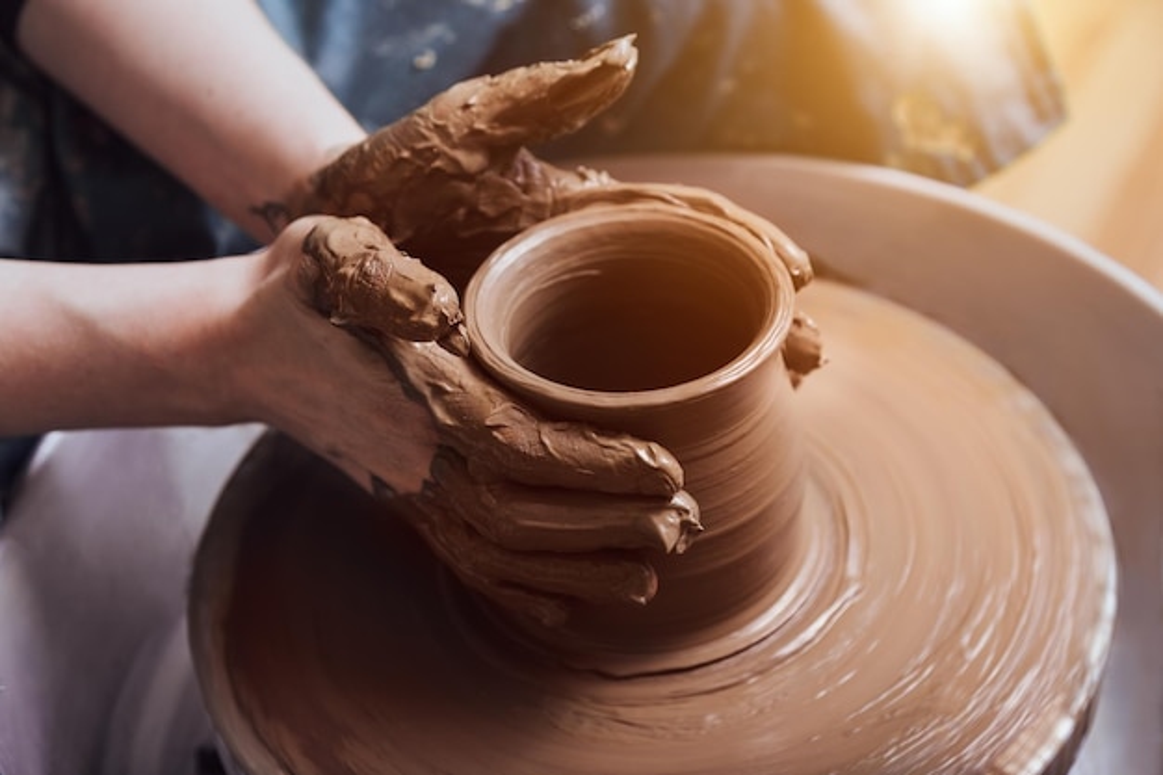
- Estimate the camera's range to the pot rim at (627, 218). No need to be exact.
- ~55 cm
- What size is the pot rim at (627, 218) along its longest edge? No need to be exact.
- ~9 cm
